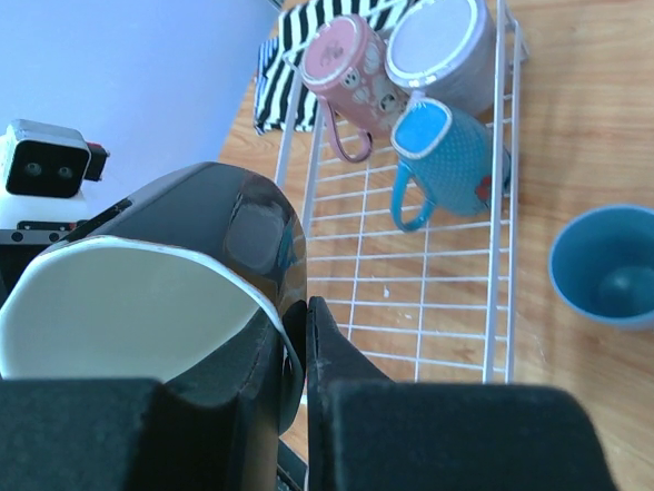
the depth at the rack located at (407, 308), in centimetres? 48.6
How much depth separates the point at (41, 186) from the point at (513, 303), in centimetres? 9.6
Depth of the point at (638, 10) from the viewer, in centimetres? 42.0
